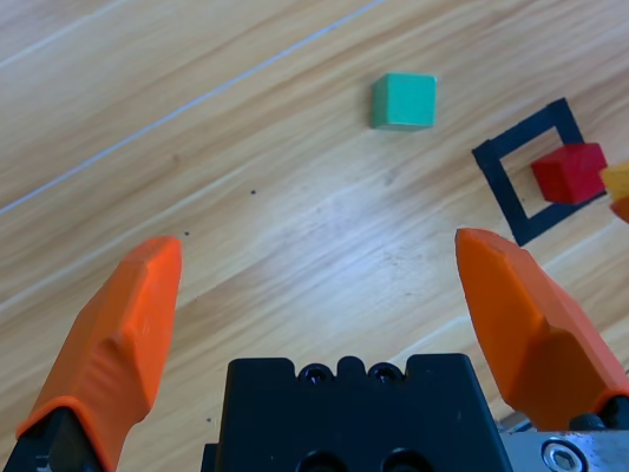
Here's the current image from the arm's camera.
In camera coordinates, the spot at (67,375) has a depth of 82 millimetres.
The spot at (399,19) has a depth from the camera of 400 millimetres.
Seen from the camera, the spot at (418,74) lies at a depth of 367 millimetres.
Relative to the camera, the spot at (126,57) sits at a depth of 366 millimetres.
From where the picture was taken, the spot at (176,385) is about 403 millimetres away.
